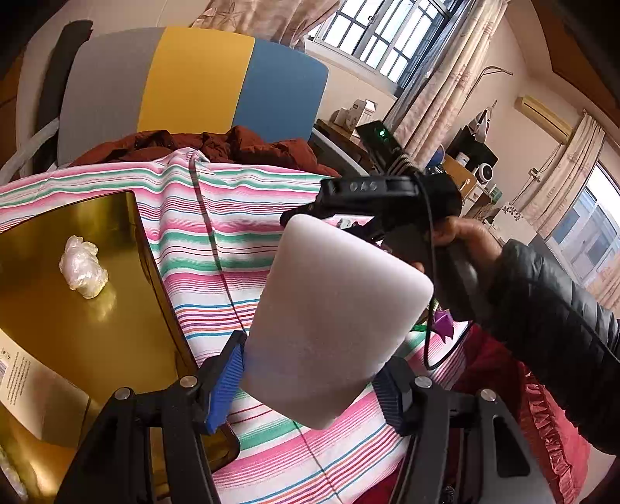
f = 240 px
width (the white foam block):
6 centimetres
farthest of the rust-brown jacket and the striped cloth:
the rust-brown jacket
the white foam block depth (from camera):
9 centimetres
